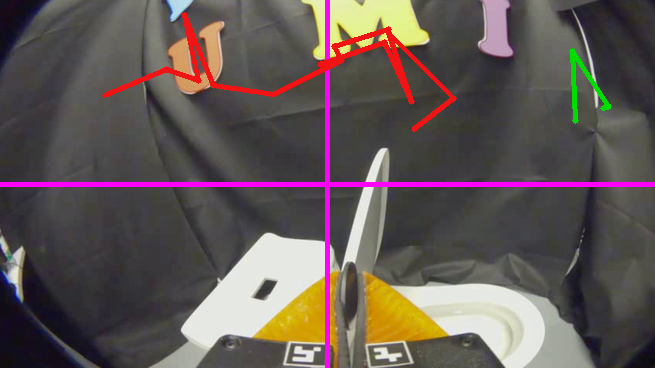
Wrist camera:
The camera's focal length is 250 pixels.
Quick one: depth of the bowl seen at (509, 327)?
About 33.7 centimetres.

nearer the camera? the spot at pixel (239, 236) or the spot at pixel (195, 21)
The spot at pixel (195, 21).

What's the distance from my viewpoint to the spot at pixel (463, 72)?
About 68.7 centimetres.

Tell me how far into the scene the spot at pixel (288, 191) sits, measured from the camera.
About 111.4 centimetres.

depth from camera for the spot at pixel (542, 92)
About 59.6 centimetres.

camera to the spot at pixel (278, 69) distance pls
About 85.5 centimetres.

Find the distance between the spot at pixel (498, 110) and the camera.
About 71.4 centimetres.

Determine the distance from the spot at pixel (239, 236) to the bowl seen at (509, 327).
About 131.9 centimetres.

